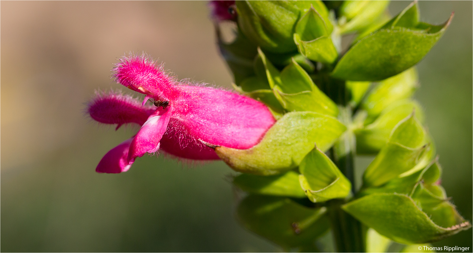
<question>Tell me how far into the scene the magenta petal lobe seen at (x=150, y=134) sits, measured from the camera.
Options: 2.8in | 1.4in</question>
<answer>2.8in</answer>
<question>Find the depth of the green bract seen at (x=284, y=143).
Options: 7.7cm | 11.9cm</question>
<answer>7.7cm</answer>
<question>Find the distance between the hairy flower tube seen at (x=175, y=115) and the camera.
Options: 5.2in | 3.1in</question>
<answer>3.1in</answer>
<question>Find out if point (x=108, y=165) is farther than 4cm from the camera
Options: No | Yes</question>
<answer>Yes</answer>
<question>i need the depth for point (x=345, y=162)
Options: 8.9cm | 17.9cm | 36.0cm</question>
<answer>8.9cm</answer>
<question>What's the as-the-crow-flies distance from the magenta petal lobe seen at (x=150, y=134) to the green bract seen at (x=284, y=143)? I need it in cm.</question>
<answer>2.0cm</answer>
